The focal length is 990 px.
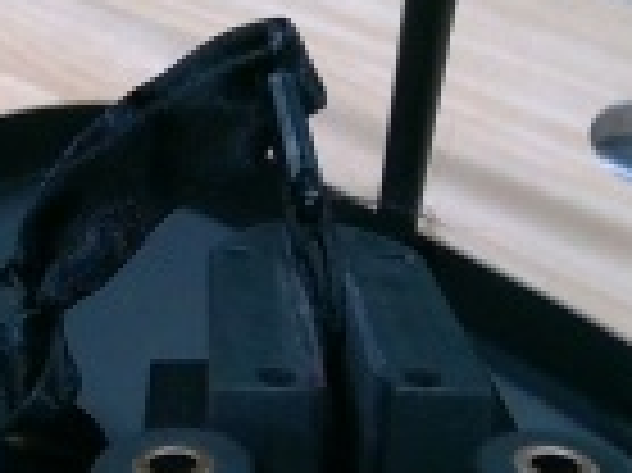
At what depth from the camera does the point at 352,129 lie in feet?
1.240

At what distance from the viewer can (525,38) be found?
419 mm

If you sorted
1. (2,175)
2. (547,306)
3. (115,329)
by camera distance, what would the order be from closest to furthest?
(547,306) → (115,329) → (2,175)

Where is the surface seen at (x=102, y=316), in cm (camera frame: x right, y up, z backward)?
(-6.8, -2.5, -30.6)

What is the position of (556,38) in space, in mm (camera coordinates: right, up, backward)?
(97, 81, -419)

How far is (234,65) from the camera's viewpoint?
0.132 meters

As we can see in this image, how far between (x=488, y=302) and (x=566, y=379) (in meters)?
0.031

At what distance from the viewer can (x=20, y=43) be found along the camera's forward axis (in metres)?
0.409

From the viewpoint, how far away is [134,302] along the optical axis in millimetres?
311

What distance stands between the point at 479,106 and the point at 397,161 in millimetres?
139

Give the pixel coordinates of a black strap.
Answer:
(47, 266)

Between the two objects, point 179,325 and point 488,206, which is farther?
point 488,206

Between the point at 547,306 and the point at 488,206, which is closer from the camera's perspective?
the point at 547,306

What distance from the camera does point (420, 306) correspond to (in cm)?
9.4

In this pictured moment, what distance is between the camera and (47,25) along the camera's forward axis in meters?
0.418

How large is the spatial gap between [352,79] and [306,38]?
33 mm

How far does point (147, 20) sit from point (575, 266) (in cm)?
20.8

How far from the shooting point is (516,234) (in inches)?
13.51
